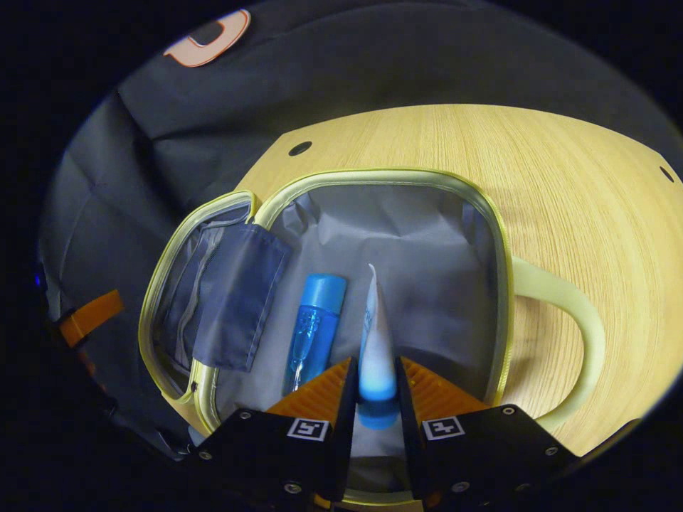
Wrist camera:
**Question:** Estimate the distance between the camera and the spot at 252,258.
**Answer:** The camera is 0.197 m from the spot at 252,258.

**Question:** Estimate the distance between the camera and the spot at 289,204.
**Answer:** The camera is 0.222 m from the spot at 289,204.

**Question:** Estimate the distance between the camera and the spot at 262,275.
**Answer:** The camera is 0.207 m from the spot at 262,275.

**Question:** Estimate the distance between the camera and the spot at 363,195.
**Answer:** The camera is 0.198 m from the spot at 363,195.

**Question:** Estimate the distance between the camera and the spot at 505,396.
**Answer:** The camera is 0.107 m from the spot at 505,396.

